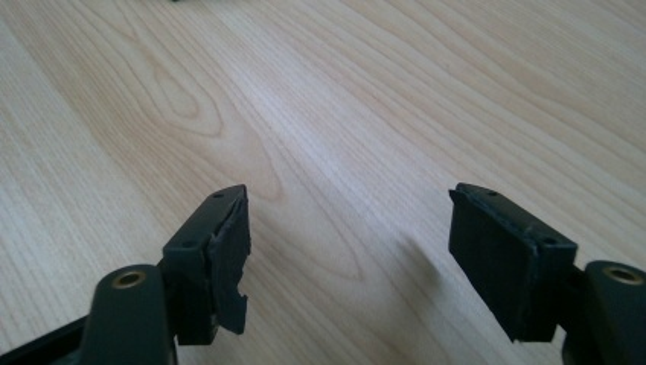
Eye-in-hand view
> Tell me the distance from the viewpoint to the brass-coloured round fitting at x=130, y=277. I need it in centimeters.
6.2 centimeters
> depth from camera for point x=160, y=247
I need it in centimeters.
11.2 centimeters
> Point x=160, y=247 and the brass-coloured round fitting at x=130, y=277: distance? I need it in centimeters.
5.4 centimeters
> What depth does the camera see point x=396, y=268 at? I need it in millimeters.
115 millimeters
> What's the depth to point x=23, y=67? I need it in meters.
0.139 meters
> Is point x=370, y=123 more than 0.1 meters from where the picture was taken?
yes
